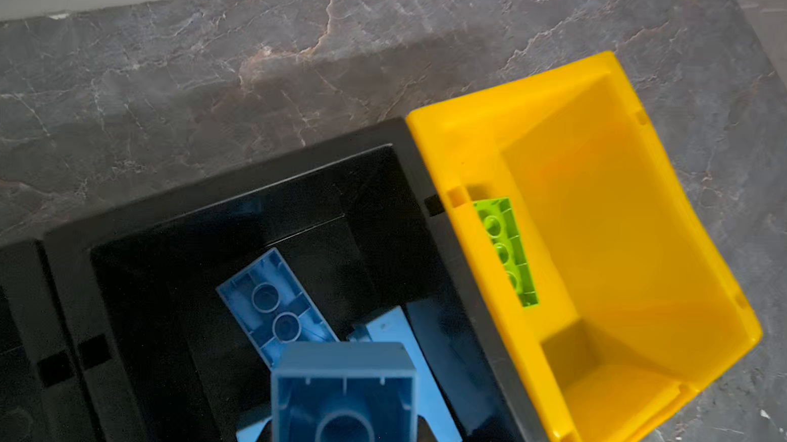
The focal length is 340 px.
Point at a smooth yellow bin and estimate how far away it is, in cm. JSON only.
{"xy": [623, 197], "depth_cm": 17.2}
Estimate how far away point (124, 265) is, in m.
0.11
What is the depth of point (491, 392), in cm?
12.1
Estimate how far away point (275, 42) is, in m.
0.21
